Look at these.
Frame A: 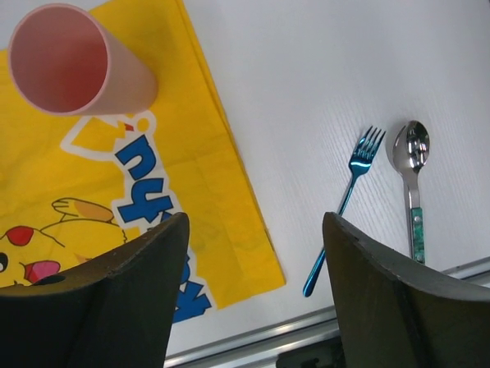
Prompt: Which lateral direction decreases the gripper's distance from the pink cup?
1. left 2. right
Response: 1

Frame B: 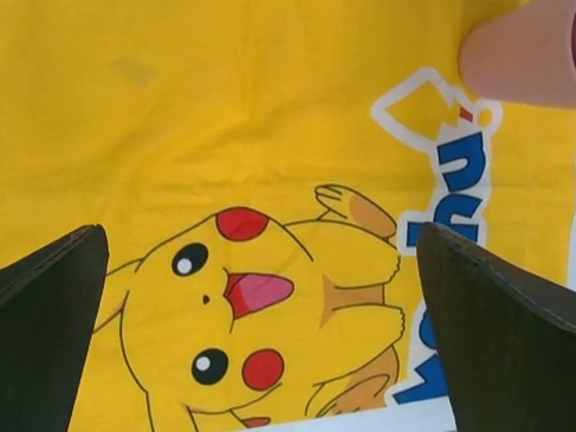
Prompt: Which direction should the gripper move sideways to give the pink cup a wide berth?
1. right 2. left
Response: 2

